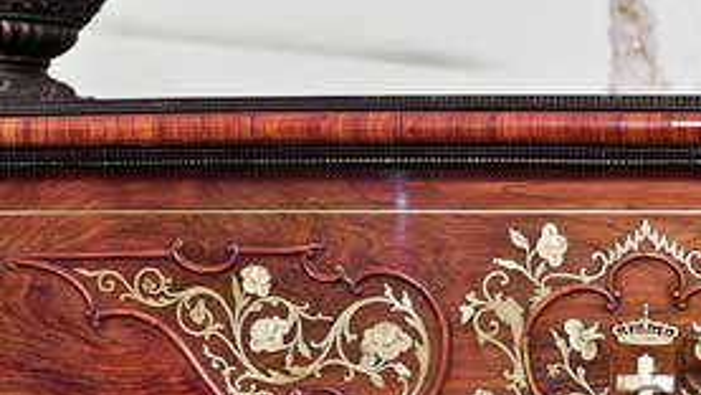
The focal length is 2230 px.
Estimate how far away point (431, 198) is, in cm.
214.3
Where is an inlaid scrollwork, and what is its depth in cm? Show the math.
Position in the image: (277, 330)
Endpoints: (18, 259), (444, 370)
Apparent size = √((444 - 18)² + (370 - 259)²) = 440 px
Actual size ≈ 43.1 cm
Depth = focal length × actual size / apparent size = 2230 × 43.1 / 440 = 218.4 cm
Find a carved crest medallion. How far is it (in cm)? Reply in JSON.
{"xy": [636, 368], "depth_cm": 215.0}
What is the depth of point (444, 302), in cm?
215.9
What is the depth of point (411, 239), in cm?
215.3
